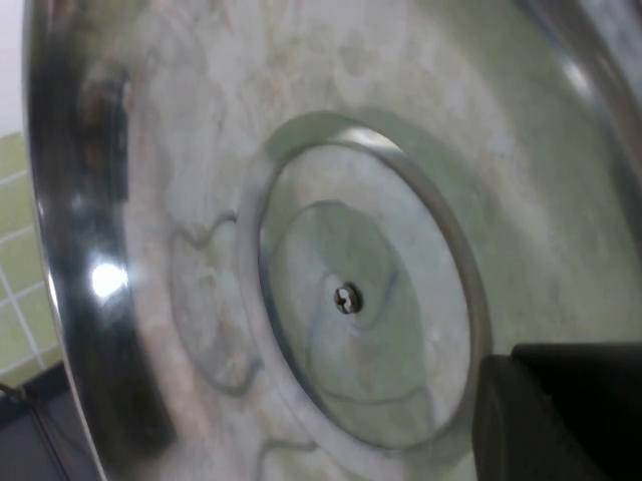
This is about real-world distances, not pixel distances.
The direct distance between point 506,398 and point 504,379 works out to 7 mm.
Point 584,462 is at a depth of 77 mm.
Of point 599,353 and point 20,411, the lower depth value goes to point 599,353.
The distance of point 600,359 from point 20,411 is about 313 mm.
